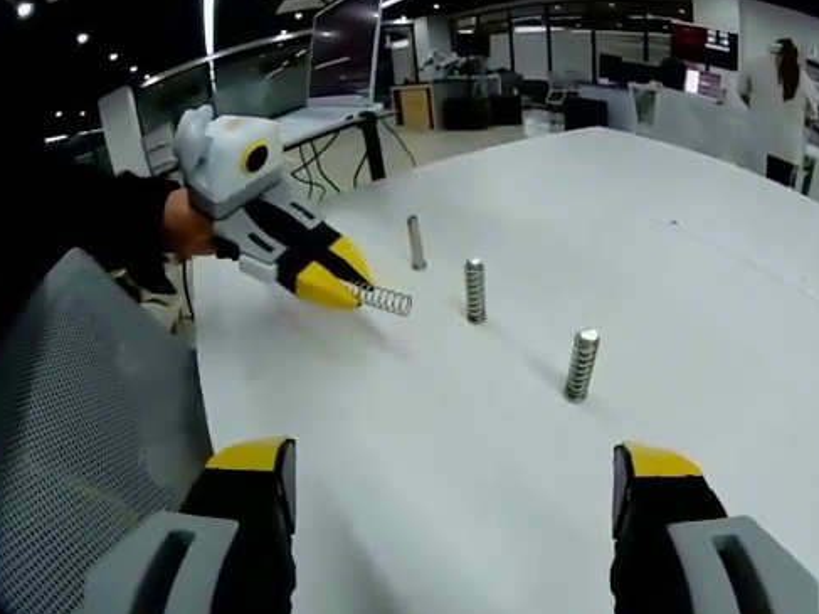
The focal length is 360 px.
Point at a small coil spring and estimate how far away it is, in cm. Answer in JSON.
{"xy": [391, 301], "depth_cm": 25.7}
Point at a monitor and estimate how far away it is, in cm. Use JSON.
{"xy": [345, 32], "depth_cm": 51.9}
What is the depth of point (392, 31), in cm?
489.1
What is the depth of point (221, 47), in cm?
383.8
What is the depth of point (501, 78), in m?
4.659
